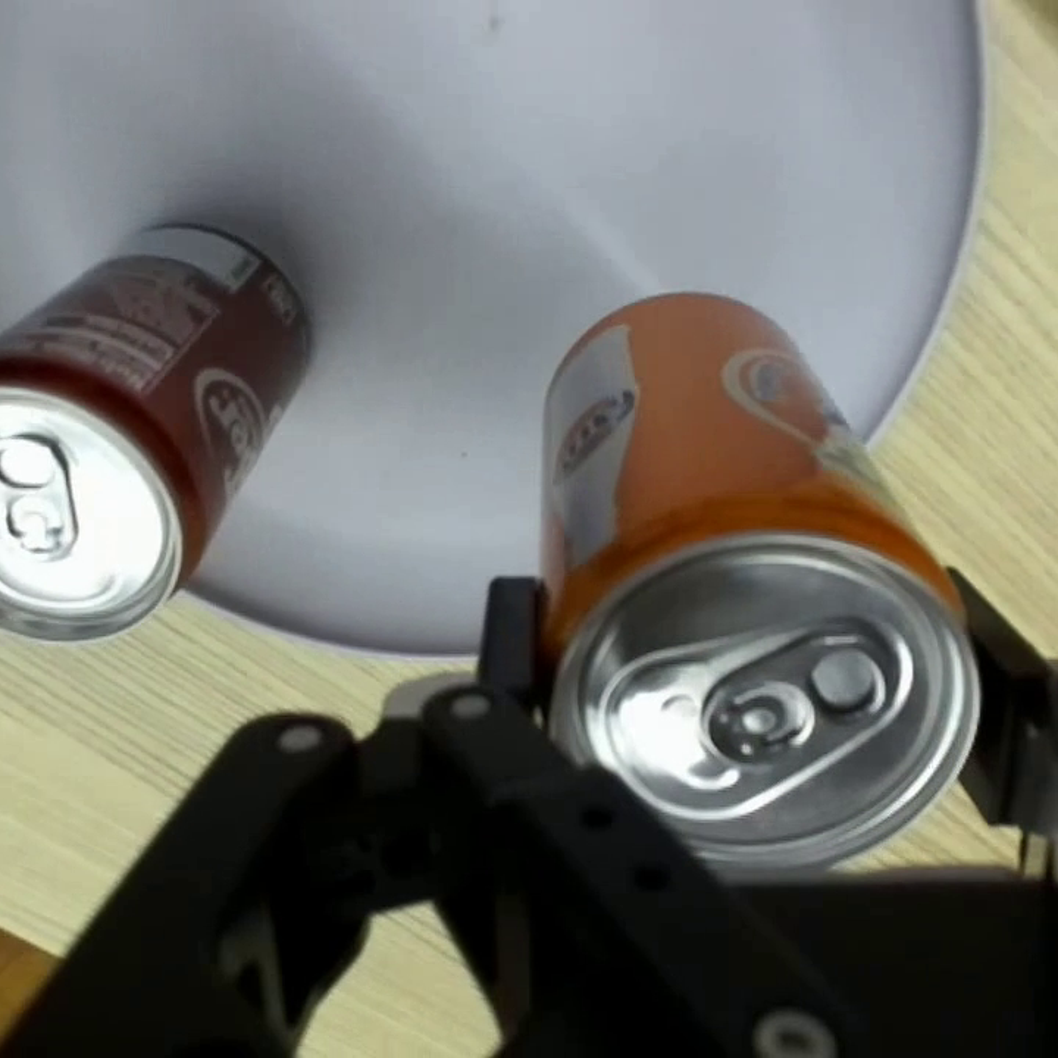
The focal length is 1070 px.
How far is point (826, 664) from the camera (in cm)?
13.7
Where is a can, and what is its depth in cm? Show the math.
Pixel: (83, 443)
Edges: (9, 329), (212, 533)
Span in the image = sqrt((212 - 9)^2 + (533 - 329)^2) = 288 px
Physical span: about 5.2 cm
Depth = focal length * physical span / span in the image = 1070 * 5.2 / 288 = 19.3 cm
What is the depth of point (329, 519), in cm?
31.2
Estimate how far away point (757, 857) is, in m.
0.146
